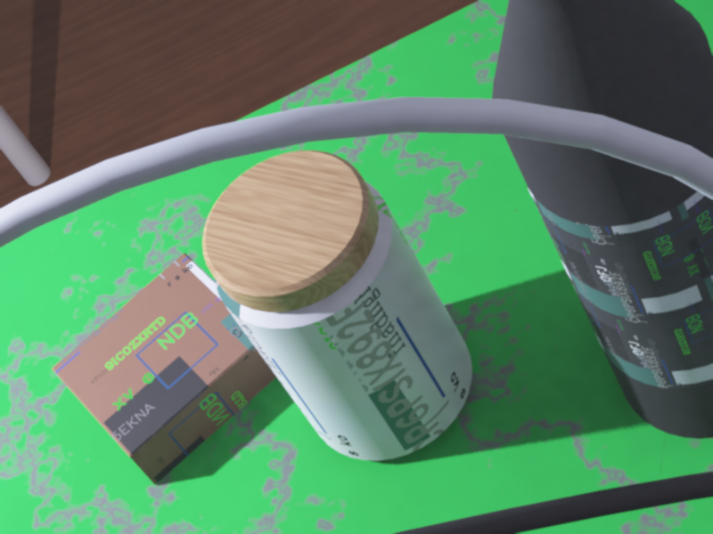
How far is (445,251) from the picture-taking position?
87.1 cm

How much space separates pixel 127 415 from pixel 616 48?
32.8 centimetres

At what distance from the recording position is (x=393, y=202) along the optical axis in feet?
2.947

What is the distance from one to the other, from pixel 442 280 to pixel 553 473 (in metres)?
0.118

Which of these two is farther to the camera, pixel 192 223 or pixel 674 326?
pixel 192 223

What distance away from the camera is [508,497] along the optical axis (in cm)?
78.6

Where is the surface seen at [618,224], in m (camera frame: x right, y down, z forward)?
(0.090, -0.015, 0.656)

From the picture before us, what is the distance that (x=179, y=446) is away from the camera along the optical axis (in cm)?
84.8

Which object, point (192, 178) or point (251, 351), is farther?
point (192, 178)

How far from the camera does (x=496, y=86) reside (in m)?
0.649

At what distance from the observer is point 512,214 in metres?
0.870

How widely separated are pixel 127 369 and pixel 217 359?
0.146 feet

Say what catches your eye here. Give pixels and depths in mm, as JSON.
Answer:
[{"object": "box", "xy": [166, 368], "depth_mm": 852}]

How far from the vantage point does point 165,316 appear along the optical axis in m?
0.870

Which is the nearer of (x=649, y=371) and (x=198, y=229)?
(x=649, y=371)

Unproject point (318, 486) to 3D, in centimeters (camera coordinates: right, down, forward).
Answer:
(-1.6, 9.5, 82.2)

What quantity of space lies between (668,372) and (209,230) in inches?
7.32

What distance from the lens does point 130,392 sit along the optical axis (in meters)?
0.852
